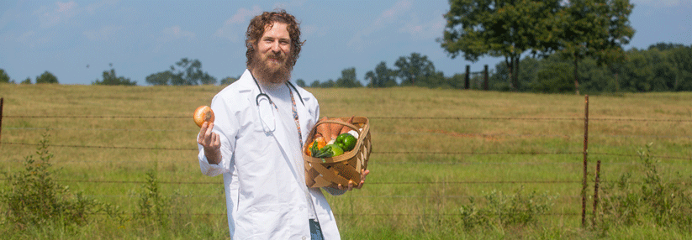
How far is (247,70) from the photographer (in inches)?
110

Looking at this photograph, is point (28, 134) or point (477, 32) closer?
point (28, 134)

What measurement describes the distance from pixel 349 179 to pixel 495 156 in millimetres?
10582

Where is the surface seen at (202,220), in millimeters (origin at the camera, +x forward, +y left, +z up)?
(5988, 1709, -1194)

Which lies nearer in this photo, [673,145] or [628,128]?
[673,145]

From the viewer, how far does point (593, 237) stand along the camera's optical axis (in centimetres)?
520

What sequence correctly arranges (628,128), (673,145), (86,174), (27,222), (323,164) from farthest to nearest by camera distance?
(628,128) → (673,145) → (86,174) → (27,222) → (323,164)

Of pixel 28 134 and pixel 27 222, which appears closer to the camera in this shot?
pixel 27 222

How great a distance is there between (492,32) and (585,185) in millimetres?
39315

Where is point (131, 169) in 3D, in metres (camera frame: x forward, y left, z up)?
(10.77, 4.58, -1.05)

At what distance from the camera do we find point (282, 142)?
2.60 meters

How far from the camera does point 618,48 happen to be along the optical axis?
135ft

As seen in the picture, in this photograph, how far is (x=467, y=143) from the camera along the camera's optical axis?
45.5 feet

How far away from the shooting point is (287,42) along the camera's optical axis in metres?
2.72

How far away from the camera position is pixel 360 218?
584 cm

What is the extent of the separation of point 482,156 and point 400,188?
13.3ft

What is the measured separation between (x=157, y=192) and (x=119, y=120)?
1359 cm

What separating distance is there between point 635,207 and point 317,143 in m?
4.53

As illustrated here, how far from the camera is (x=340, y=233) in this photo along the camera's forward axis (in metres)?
5.16

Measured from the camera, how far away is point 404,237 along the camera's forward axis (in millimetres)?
5137

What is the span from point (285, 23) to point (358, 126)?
789 millimetres

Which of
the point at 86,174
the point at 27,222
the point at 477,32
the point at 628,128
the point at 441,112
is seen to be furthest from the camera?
the point at 477,32

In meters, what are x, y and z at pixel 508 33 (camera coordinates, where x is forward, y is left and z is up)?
(42.62, -13.73, 7.29)
